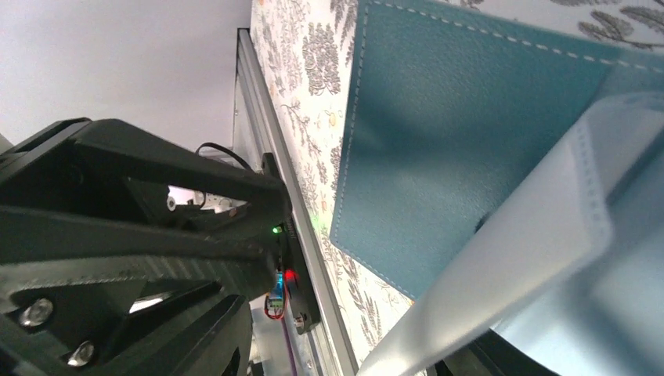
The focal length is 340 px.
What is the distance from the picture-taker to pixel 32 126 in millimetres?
502

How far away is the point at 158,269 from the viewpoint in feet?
0.298

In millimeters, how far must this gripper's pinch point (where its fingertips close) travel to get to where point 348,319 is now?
178

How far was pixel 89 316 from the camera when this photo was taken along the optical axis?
0.104 m

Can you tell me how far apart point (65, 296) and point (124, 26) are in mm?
452

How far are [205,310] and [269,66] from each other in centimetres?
32.0

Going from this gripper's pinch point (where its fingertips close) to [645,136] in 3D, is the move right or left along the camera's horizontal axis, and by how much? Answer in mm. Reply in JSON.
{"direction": "right", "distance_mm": 68}

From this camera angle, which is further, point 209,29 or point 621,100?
point 209,29

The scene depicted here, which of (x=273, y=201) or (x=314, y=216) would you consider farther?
(x=314, y=216)

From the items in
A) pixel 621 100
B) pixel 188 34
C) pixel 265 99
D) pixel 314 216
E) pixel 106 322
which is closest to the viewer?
pixel 621 100

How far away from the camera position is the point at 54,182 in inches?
4.42

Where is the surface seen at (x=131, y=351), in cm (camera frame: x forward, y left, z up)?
(10.4, 6.3, -5.0)

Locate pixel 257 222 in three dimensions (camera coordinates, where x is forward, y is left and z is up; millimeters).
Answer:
(129, 29, -12)

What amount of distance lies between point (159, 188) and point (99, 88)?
0.467 meters

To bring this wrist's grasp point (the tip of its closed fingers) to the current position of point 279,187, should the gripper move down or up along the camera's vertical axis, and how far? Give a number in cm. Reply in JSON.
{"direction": "up", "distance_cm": 3.5}

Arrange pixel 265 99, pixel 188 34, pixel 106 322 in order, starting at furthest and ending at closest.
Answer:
1. pixel 188 34
2. pixel 265 99
3. pixel 106 322

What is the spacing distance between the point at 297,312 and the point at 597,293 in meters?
0.291

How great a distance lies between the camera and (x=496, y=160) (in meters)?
0.106

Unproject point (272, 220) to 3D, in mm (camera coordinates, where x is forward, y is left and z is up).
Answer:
(129, 23, -11)

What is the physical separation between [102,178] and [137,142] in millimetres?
20

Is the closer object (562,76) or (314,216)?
(562,76)

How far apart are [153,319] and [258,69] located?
385 mm

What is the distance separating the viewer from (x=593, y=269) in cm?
8.9

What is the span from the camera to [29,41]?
0.407 metres

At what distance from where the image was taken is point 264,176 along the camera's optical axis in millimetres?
122

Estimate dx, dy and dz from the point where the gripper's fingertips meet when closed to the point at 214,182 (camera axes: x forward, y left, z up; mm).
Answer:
(23, 44, 37)

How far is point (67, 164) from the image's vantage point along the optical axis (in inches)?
4.64
